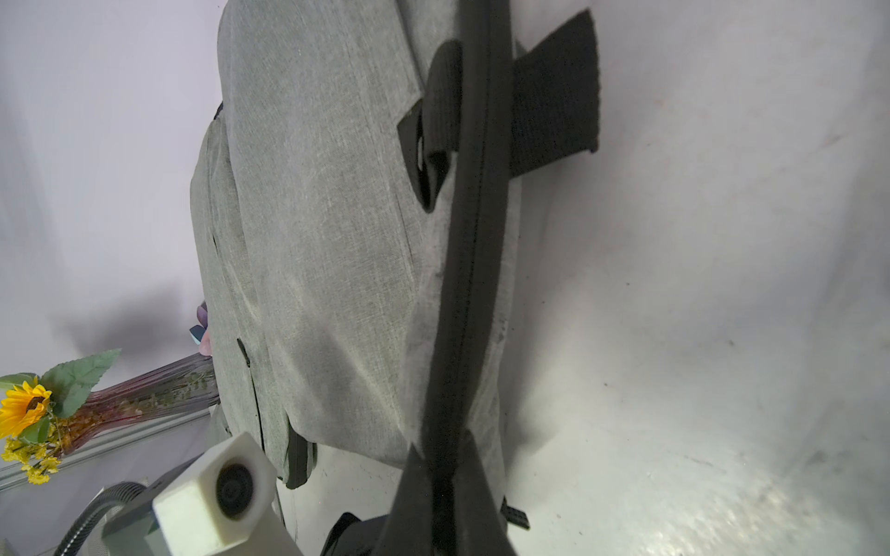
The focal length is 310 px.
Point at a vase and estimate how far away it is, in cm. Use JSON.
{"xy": [174, 390], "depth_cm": 58.7}
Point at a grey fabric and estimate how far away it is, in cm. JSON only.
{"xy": [341, 251], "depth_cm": 14.7}
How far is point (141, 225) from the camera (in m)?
0.512
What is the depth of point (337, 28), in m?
0.130
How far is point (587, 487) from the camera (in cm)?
13.4
